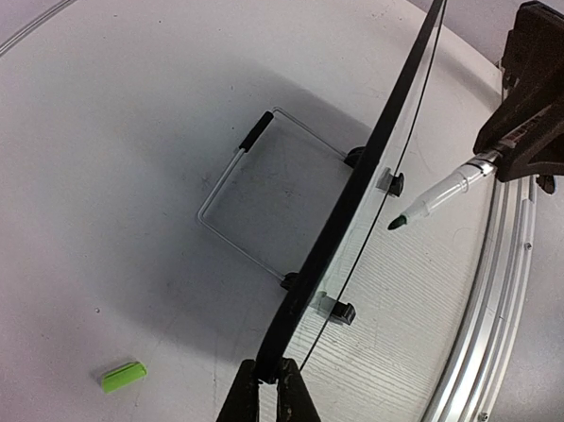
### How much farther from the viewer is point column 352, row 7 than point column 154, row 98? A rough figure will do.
16 cm

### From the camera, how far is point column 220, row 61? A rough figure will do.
37 cm

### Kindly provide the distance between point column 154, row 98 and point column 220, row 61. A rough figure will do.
10 cm

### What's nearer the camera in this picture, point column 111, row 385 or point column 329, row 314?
point column 111, row 385

